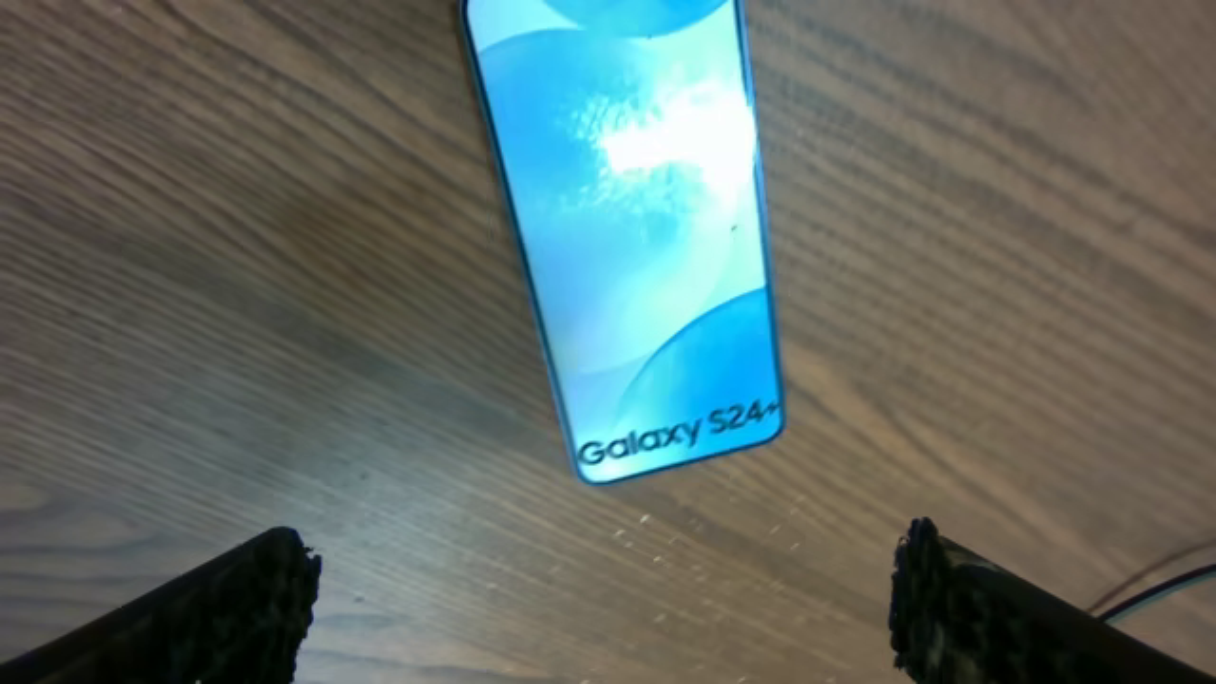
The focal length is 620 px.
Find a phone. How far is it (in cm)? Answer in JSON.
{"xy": [614, 78], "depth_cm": 17.1}
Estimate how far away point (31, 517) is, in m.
0.195
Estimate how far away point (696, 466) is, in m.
0.226
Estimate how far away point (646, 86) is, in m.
0.173
